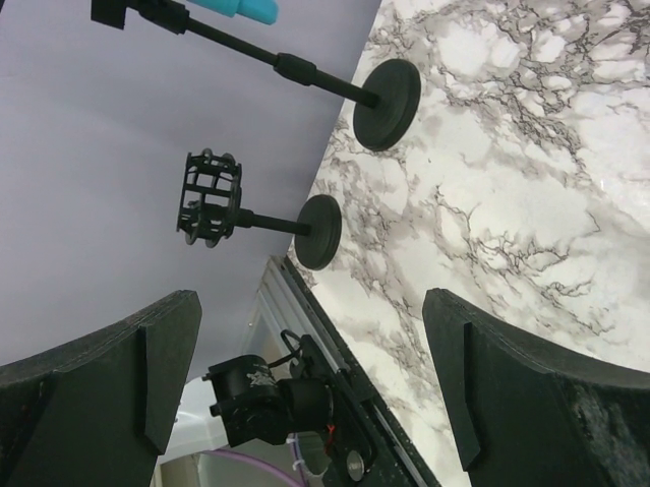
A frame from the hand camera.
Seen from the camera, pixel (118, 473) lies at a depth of 4 inches.
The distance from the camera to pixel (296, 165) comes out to 25 inches.
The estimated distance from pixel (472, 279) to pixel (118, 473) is 12 inches.
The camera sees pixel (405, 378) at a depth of 16 inches.
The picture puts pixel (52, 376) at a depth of 3 inches.
